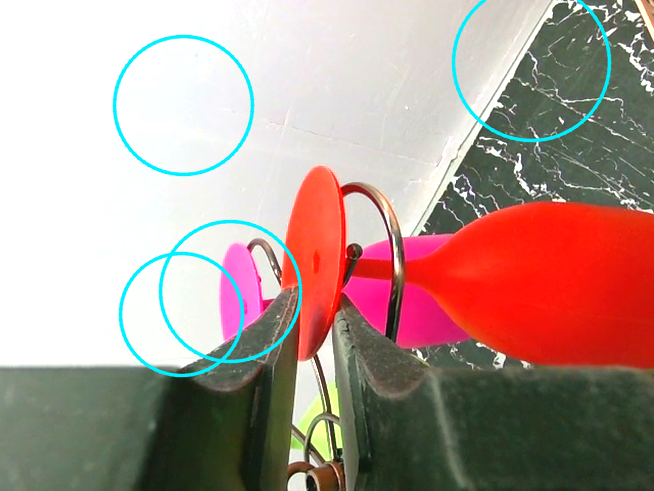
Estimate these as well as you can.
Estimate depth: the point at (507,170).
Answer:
about 467 mm
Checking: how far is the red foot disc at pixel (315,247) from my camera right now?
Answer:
about 154 mm
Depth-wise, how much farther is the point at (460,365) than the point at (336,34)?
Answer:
about 105 mm
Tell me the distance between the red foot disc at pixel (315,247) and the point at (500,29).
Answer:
about 443 mm
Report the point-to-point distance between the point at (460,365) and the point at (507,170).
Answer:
about 251 mm
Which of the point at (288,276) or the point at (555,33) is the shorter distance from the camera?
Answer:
the point at (288,276)
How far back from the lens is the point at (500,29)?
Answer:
about 454 mm
